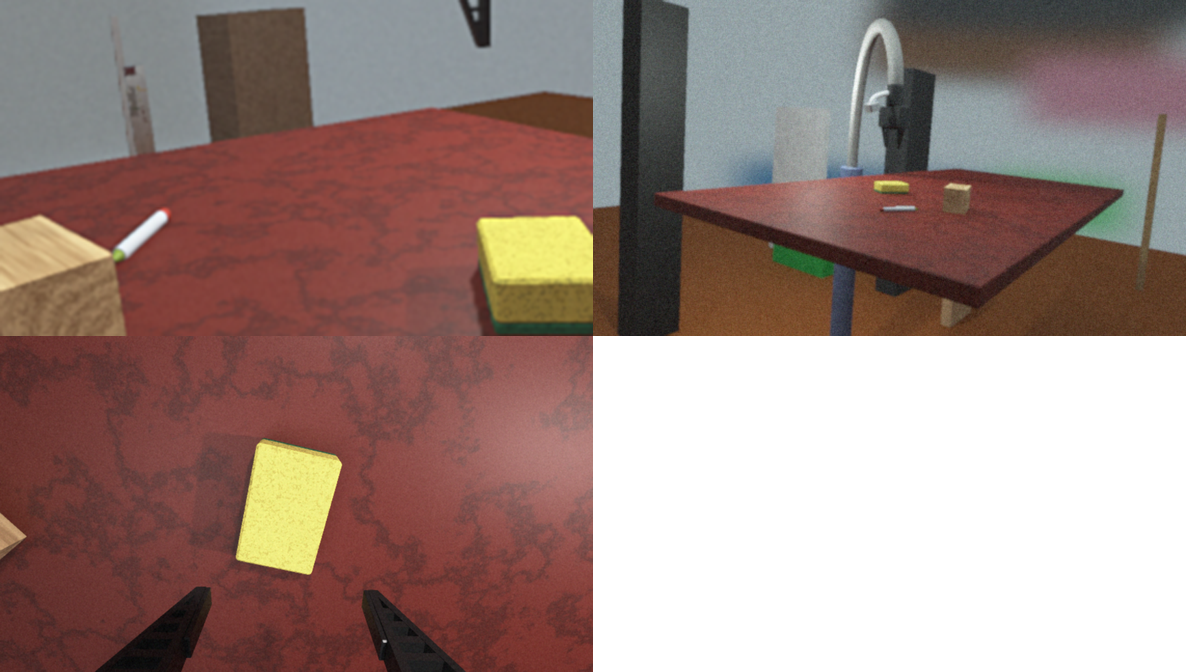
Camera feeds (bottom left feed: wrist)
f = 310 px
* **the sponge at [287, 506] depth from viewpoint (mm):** 213
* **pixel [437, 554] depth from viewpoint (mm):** 257
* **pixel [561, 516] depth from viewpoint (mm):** 246
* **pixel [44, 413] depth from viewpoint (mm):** 221
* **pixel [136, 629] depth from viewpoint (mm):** 283
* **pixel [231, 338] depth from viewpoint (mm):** 205
